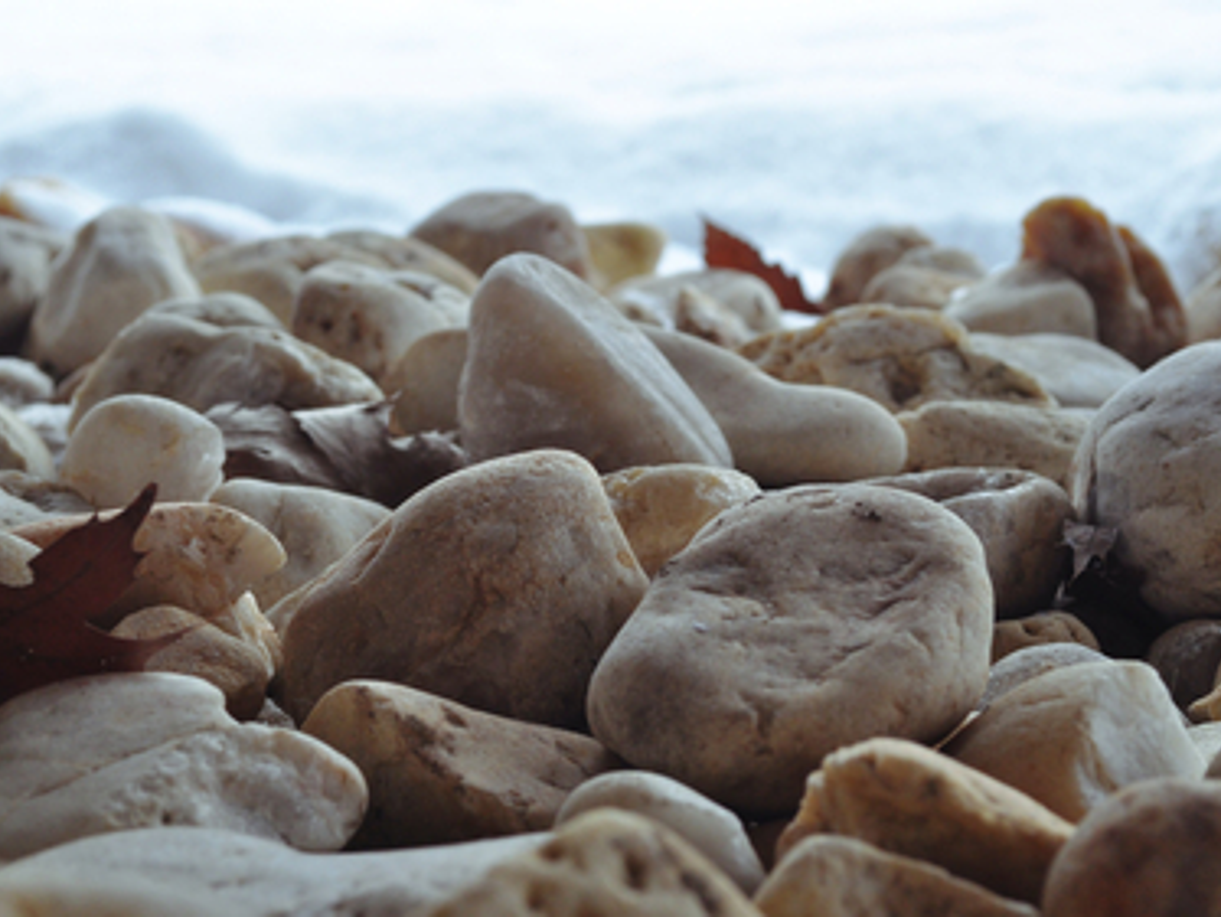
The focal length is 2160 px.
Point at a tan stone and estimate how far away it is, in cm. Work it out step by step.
Position in the image: (798, 641)
Opposite edges: (595, 735), (984, 556)
Apparent size = √((984 - 595)² + (735 - 556)²) = 428 px
Physical size ≈ 8.3 cm
Distance = focal length · physical size / apparent size = 2160 · 8.3 / 428 = 41.9 cm
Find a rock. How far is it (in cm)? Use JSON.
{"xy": [142, 771], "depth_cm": 39.3}
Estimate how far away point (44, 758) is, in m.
0.40
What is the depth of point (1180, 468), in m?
0.53
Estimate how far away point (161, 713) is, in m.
0.41
